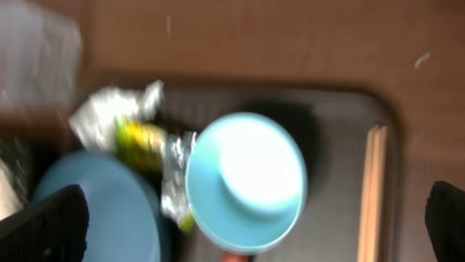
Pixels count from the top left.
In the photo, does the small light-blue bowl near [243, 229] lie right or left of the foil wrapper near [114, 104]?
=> Right.
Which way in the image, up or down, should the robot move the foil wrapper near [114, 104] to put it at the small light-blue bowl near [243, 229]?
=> Down.
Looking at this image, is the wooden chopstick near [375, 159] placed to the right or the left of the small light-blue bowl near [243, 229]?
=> Right.
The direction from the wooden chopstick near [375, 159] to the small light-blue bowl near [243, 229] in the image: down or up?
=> Down.
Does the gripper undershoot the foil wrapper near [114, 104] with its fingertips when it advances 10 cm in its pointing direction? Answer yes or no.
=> Yes.
